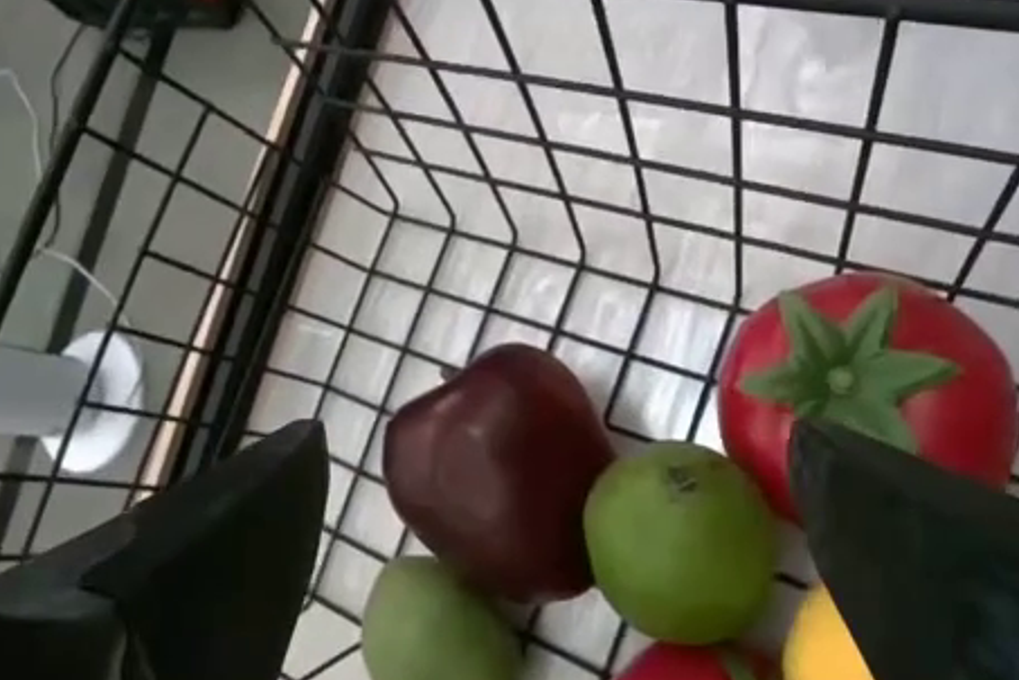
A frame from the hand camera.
In actual dimensions, is the red fruit located at (496, 444) or the green round fruit located at (675, 512) shorter in length?

the green round fruit

Against the red fruit located at (496, 444), is the green round fruit located at (675, 512) positioned right or left in this shot?

right

